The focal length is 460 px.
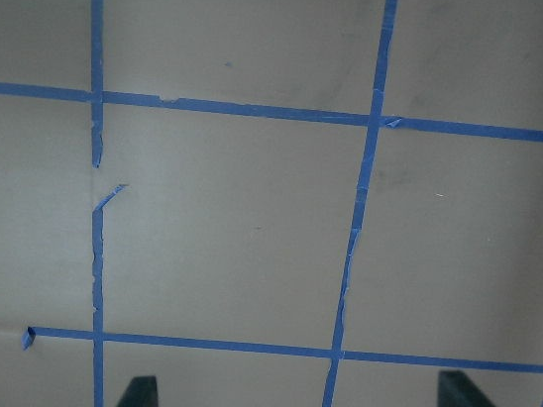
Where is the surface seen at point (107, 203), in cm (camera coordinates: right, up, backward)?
(-15.3, 0.0, -42.6)

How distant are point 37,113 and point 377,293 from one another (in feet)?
1.18

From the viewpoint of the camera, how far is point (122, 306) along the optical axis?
17.90 inches

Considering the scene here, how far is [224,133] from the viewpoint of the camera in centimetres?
41.2

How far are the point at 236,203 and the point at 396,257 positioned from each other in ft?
0.54

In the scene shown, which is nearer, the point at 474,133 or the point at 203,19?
the point at 203,19

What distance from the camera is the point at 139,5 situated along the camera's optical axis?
382mm

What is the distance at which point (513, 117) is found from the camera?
0.42 m

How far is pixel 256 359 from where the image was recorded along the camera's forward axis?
1.560ft

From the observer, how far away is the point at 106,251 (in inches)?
17.26

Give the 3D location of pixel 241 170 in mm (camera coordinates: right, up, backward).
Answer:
(-28, 30, -422)

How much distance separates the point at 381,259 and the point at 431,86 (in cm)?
16.5

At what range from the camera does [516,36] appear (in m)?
0.40

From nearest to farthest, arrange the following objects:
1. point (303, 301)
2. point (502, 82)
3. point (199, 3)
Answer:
point (199, 3)
point (502, 82)
point (303, 301)

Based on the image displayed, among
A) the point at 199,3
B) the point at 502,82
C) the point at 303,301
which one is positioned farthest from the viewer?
the point at 303,301

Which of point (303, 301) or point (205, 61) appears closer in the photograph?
point (205, 61)

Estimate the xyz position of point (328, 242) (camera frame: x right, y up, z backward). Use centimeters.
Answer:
(5.5, -3.7, -44.3)

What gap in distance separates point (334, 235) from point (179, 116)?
0.592ft

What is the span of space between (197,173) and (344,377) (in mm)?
265

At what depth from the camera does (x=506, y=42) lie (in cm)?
39.9

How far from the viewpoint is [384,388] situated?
0.49 meters

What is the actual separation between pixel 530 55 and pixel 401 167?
141 mm
